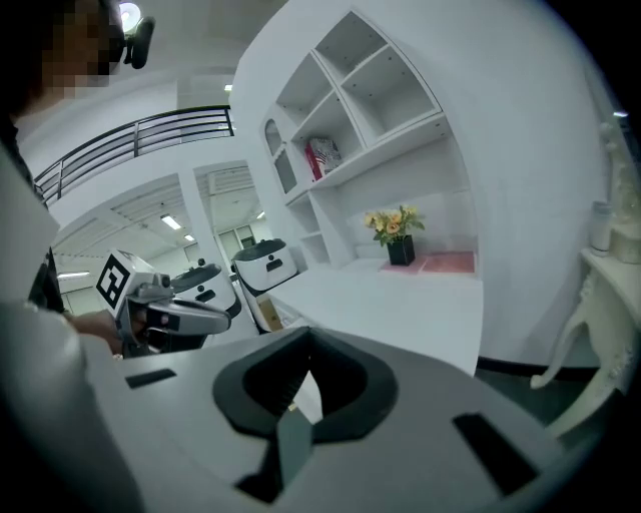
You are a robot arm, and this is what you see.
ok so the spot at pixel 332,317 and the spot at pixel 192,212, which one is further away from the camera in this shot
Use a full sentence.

Of the spot at pixel 332,317 and the spot at pixel 192,212, the one sitting further away is the spot at pixel 192,212.

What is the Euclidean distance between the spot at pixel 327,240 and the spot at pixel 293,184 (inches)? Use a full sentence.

distance from the spot at pixel 327,240 to the spot at pixel 293,184 is roughly 16.7 inches

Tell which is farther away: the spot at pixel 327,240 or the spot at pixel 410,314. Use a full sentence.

Comparing the spot at pixel 327,240 with the spot at pixel 410,314, the object at greater depth is the spot at pixel 327,240.

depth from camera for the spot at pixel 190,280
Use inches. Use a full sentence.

From where the picture was taken, the spot at pixel 190,280 is about 39.0 inches away.

